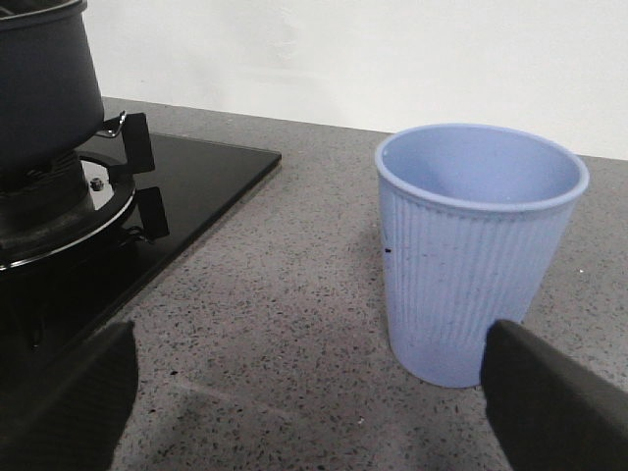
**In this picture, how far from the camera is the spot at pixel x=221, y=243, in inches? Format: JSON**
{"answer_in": 13.6}

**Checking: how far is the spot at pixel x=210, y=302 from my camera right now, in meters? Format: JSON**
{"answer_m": 0.290}

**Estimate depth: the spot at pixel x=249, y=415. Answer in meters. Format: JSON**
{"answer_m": 0.221}

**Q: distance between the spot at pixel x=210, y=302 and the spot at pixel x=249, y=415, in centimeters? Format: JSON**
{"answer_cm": 8.6}

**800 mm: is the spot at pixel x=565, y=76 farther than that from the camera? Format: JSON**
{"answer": false}

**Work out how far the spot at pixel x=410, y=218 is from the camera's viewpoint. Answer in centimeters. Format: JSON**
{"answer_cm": 18.8}

